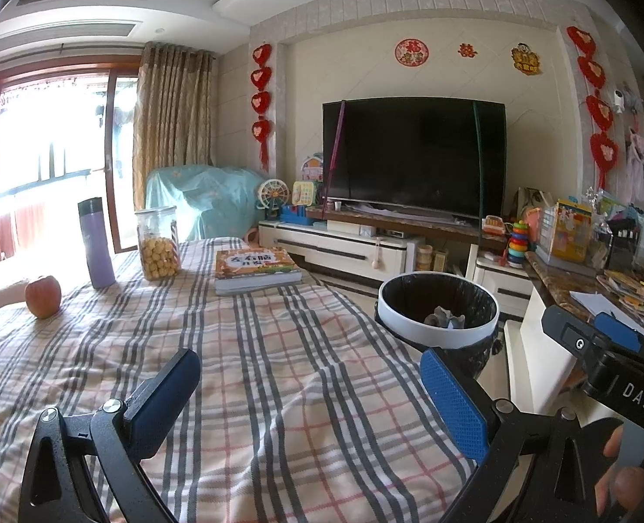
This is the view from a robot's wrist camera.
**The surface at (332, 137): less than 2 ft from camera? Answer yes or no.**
no

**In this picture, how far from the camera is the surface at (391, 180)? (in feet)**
5.2 ft

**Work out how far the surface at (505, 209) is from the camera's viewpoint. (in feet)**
4.5 ft

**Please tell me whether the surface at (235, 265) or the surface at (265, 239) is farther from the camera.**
the surface at (265, 239)

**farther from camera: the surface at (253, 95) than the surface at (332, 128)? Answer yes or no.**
yes

